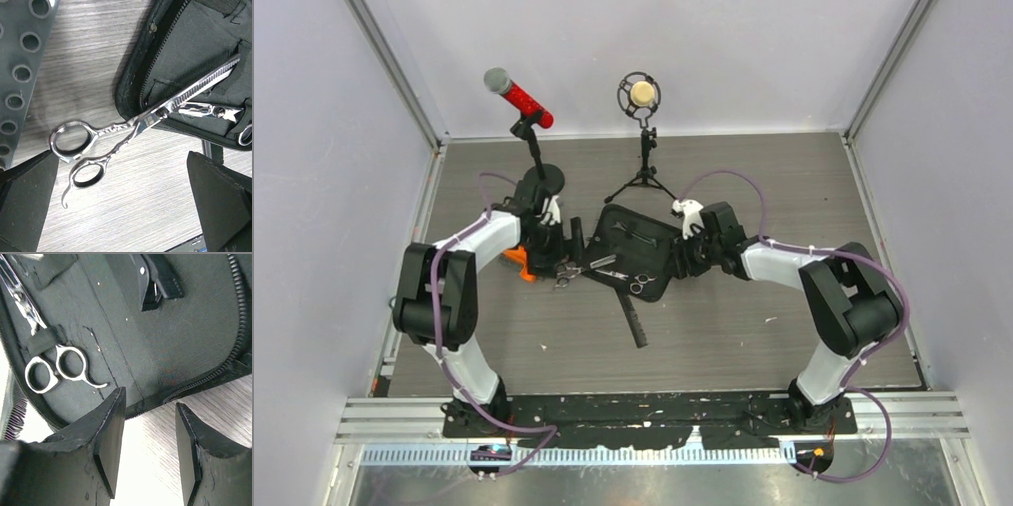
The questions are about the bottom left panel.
Input: The gripper needs to line up with the clip located at (153, 280); what side-to-side move does that take?
Output: Approximately 0.001 m to the right.
Input: How far is the fingertip position from the strap located at (41, 338)?
Output: Around 0.104 m to the strap located at (41, 338).
Input: How far away along the pointing direction is the clip located at (153, 280) from the gripper fingertips?
Output: I'd say 0.047 m.
